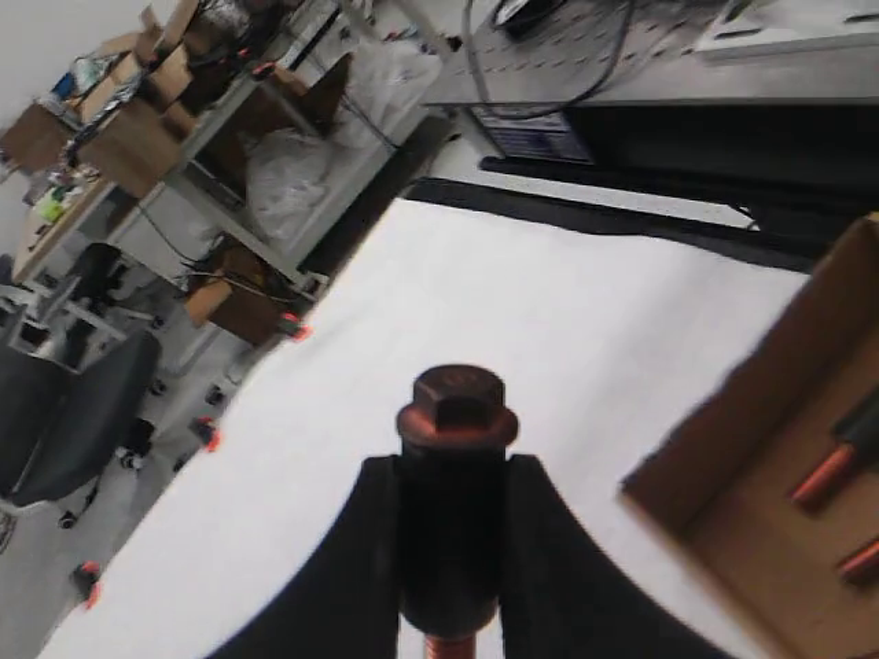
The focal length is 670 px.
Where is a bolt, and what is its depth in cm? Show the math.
Location: (456, 411)
Edges: (405, 407), (504, 407)
Size in pixels = 504 - 405 = 99 px
Real size ≈ 1.6 cm
Depth = focal length * real size / size in pixels = 670 * 1.6 / 99 = 10.8 cm
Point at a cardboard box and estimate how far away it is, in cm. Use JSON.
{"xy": [718, 481], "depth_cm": 28.6}
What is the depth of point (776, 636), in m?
0.246
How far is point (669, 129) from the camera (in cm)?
44.4
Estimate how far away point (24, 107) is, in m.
3.742
